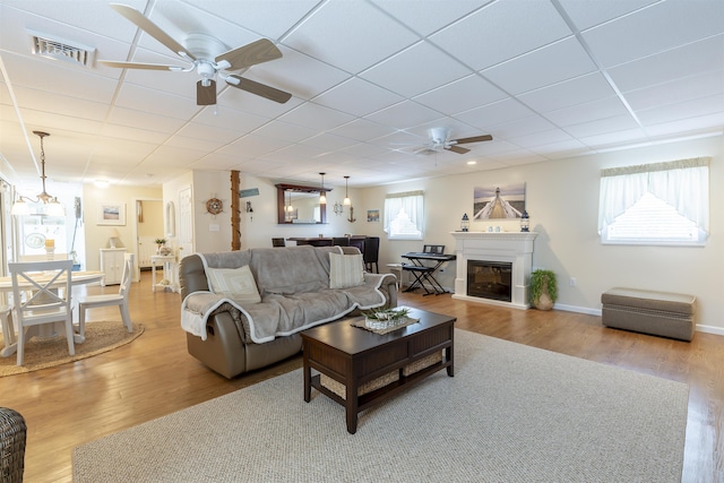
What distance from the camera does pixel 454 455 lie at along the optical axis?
5.71 ft

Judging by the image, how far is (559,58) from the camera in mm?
2062

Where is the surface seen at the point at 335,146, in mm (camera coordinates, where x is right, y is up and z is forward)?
(-342, 1222, 4203)

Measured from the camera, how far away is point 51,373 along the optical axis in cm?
274

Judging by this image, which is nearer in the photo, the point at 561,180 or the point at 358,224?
the point at 561,180

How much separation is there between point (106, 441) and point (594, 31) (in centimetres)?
356

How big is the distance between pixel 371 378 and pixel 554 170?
4.60 metres

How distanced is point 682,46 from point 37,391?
4902 mm

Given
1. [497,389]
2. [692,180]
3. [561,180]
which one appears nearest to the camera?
[497,389]

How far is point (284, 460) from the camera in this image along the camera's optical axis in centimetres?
171

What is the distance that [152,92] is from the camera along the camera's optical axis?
251 cm

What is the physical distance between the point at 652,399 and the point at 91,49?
429cm

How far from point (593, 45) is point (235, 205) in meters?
5.55

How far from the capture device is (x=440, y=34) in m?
1.81

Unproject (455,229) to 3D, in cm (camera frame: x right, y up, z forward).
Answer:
(180, 24, 630)

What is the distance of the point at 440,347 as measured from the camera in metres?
2.56

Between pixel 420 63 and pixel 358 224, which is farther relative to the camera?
pixel 358 224

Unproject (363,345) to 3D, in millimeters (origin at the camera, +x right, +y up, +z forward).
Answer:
(11, -653, 2051)

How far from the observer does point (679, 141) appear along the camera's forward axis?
395cm

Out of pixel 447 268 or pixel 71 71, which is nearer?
pixel 71 71

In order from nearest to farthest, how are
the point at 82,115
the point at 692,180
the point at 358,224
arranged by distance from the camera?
the point at 82,115, the point at 692,180, the point at 358,224

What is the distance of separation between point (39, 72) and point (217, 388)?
2.51 m

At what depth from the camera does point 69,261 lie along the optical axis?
303 cm
